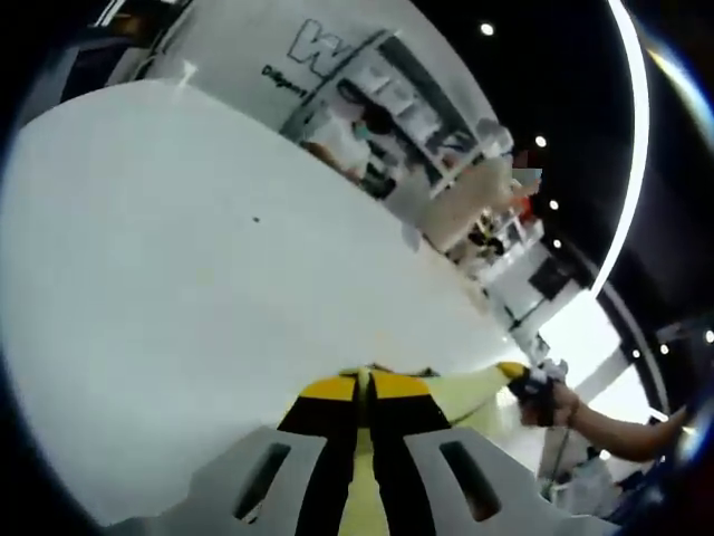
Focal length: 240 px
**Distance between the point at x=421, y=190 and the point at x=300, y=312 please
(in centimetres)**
268.1cm

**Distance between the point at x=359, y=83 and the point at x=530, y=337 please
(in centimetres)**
393.4cm

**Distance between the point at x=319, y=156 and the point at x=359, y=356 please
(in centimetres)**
137.3cm

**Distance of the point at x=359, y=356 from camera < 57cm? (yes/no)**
yes

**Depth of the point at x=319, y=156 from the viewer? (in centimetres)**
134.6cm

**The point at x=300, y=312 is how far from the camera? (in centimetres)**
24.3cm

